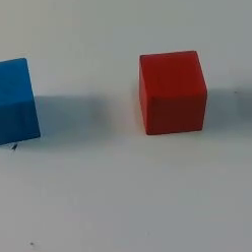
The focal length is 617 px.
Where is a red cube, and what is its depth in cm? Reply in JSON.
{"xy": [172, 91], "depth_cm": 48.7}
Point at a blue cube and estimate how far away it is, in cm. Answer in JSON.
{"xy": [3, 102], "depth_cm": 48.8}
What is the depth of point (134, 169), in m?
0.502
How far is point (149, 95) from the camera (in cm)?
48.5
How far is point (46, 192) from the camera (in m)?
0.491
